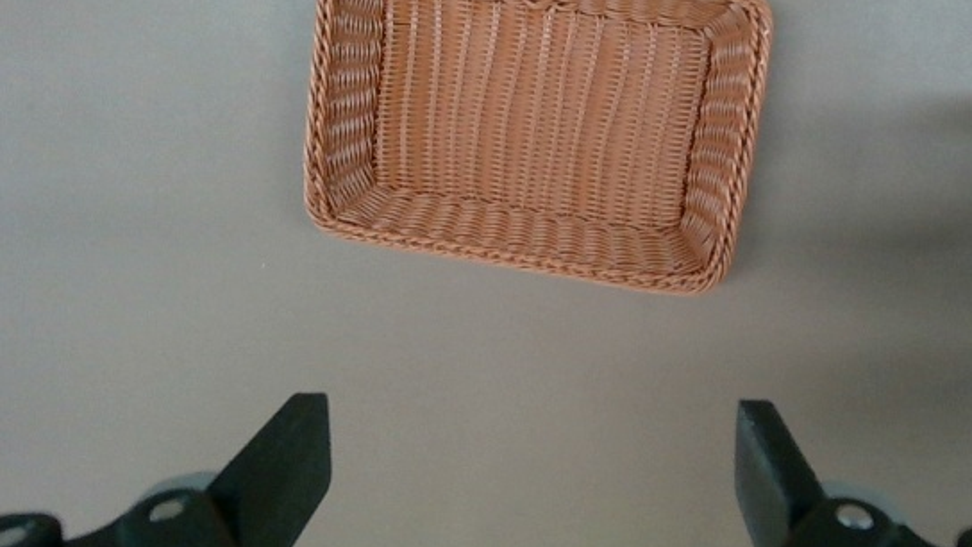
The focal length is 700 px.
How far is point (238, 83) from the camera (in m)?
0.596
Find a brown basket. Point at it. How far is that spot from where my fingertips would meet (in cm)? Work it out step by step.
Where the fingertips would meet: at (534, 437), depth ≈ 16.4 cm
Brown basket: at (526, 106), depth ≈ 58.9 cm
Forward = object depth - fingertip depth = 58.9 - 16.4 = 42.5 cm
Right of the fingertips ≈ -3.3 cm
Down from the fingertips ≈ -12.1 cm
Straight-line distance = sqrt(forward^2 + right^2 + down^2) = sqrt(42.5^2 + (-3.3)^2 + (-12.1)^2) = 44.3 cm
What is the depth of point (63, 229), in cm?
62.4
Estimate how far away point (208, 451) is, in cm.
65.5
